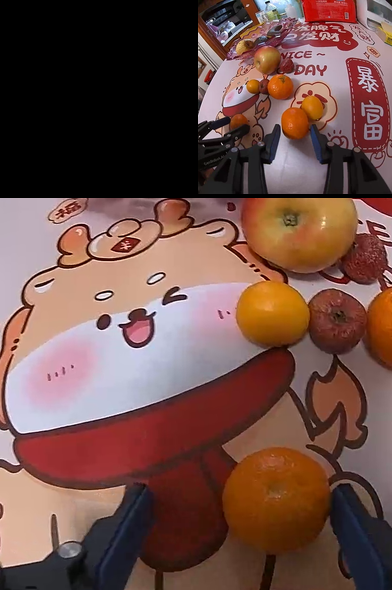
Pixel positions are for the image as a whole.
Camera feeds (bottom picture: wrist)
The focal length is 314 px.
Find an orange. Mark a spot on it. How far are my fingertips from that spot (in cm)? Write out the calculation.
Where the fingertips would meet: pixel (236, 490), depth ≈ 13.1 cm
Orange: pixel (276, 498), depth ≈ 10.1 cm
Ahead = object depth - fingertip depth = 10.1 - 13.1 = -3.0 cm
Right of the fingertips ≈ 1.3 cm
Down from the fingertips ≈ -0.5 cm
Straight-line distance = √(ahead² + right² + down²) = √((-3.0)² + 1.3² + (-0.5)²) = 3.3 cm
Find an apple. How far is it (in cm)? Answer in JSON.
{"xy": [298, 215], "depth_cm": 13.8}
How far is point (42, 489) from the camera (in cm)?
12.2
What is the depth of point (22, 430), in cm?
13.1
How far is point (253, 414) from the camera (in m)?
0.145
